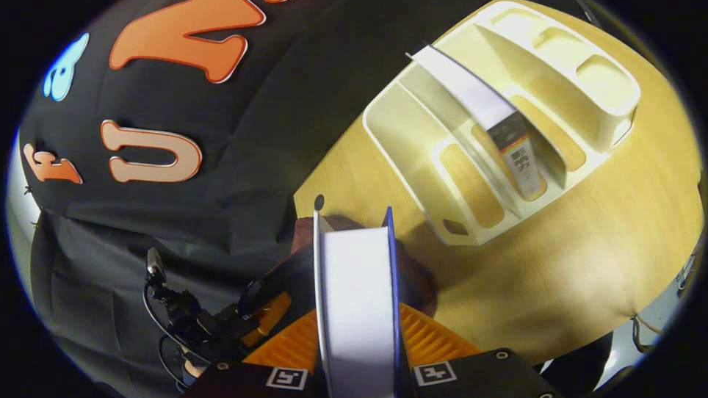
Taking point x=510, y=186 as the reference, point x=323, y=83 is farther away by 16.1 cm.
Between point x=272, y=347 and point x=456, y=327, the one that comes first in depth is point x=272, y=347.
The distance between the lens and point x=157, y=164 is 46.2 cm.
